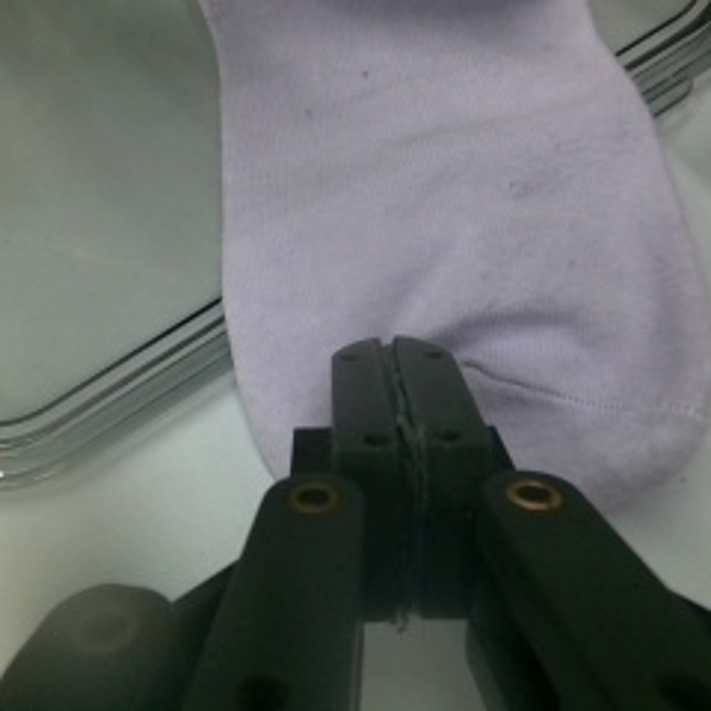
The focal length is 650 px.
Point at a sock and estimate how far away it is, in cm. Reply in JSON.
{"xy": [451, 214], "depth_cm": 10.3}
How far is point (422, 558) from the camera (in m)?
0.072
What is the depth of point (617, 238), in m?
0.098
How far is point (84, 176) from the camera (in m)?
0.149
